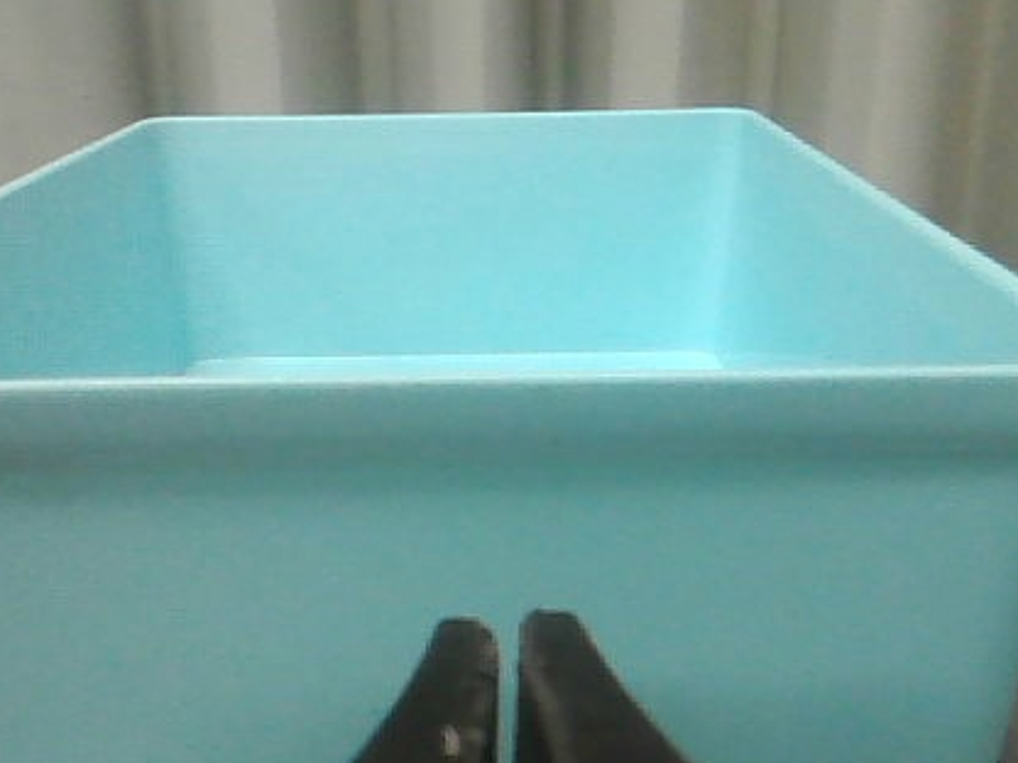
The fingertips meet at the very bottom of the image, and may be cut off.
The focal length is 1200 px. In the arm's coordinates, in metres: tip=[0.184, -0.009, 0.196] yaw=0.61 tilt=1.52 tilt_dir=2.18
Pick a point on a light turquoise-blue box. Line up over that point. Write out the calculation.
Light turquoise-blue box: pixel (116, 478)
Spot straight below the gripper: below the picture
Offset right in the picture ~ -0.060 m
Offset up in the picture ~ 0.081 m
Picture right, in the arm's axes = (cos(yaw), sin(yaw)) = (cos(0.61), sin(0.61)) = (0.820, 0.573)
Picture up, in the arm's axes = (-sin(yaw), cos(yaw)) = (-0.573, 0.820)
Move = offset right * picture right + offset up * picture up = -0.060 * (0.820, 0.573) + 0.081 * (-0.573, 0.820) = (-0.096, 0.032) m
Target = tip + move = (0.184, -0.009) + (-0.096, 0.032) = (0.088, 0.023) m
Distance to move = sqrt((-0.096)**2 + 0.032**2) = 0.101 m
Lined up before the move (within 0.02 m)? 0.101 >= 0.02, so no
